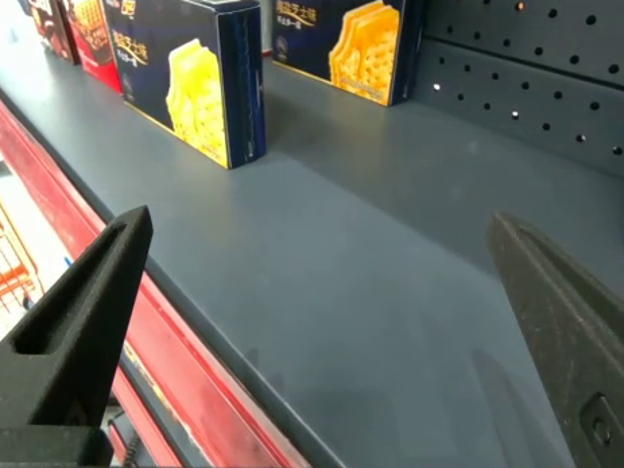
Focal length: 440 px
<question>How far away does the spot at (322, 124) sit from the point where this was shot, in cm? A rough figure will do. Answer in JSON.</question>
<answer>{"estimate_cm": 40}</answer>
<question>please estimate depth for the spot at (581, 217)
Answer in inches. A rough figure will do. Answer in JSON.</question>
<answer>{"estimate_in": 12}</answer>
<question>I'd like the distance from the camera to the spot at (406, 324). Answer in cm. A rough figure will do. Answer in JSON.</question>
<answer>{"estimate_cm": 24}</answer>
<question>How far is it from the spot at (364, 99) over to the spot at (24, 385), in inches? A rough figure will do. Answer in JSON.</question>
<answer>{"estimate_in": 17}</answer>
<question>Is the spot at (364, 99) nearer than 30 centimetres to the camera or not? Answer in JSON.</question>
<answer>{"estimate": false}</answer>
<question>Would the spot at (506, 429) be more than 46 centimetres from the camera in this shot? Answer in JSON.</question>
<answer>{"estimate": false}</answer>
